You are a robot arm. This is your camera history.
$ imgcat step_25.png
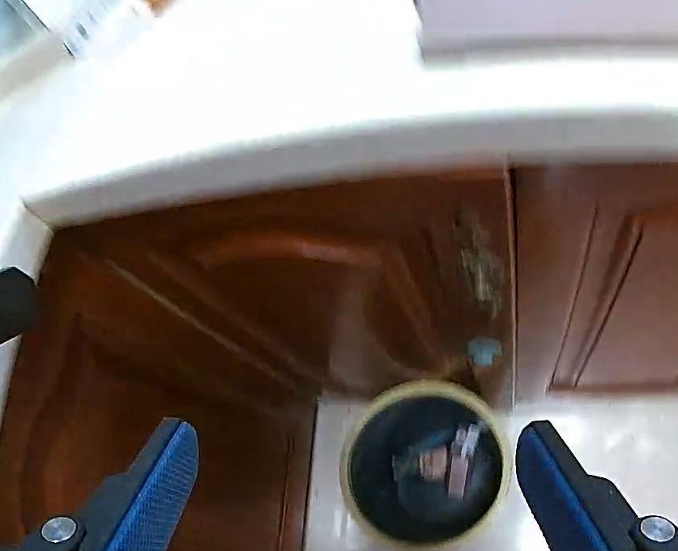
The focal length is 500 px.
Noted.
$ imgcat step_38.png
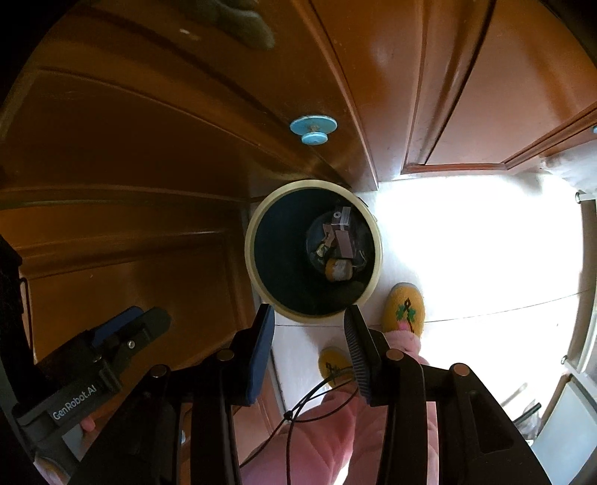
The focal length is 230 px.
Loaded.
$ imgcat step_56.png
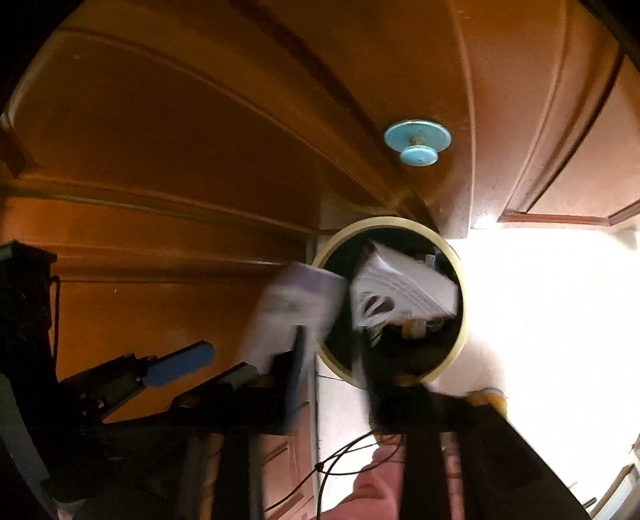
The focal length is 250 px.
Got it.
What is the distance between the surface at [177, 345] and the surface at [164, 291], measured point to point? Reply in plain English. Estimated: 3 inches.
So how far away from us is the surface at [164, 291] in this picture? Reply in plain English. Close to 12 inches.
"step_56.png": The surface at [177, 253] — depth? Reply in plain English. Roughly 13 inches.
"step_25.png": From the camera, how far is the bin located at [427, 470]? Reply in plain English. Maybe 32 inches.
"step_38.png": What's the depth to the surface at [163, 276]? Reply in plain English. Its depth is about 15 inches.
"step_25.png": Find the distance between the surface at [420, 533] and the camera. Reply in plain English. 29 inches from the camera.
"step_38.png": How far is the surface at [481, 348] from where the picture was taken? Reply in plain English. Close to 18 inches.
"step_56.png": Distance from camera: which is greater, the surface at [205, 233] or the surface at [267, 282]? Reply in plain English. It would be the surface at [267, 282].
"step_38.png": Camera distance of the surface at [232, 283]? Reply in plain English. 23 inches.
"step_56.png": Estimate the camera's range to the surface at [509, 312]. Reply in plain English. Around 16 inches.
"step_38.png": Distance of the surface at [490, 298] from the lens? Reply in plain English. About 18 inches.
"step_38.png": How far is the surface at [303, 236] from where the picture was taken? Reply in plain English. It's 21 inches away.
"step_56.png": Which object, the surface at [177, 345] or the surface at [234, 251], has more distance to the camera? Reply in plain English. The surface at [234, 251] is more distant.
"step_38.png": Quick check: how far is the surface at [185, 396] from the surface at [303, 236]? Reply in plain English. It comes to 19 inches.
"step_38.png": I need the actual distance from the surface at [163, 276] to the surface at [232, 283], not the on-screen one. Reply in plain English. Around 9 inches, point to point.
